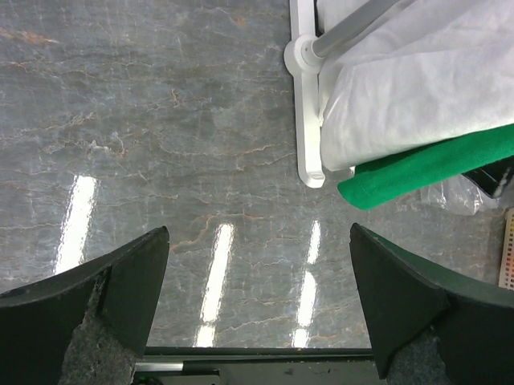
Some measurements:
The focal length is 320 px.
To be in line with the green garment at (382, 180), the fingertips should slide 3.0 inches to the right.
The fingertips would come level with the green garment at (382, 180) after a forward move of 1.8 inches.
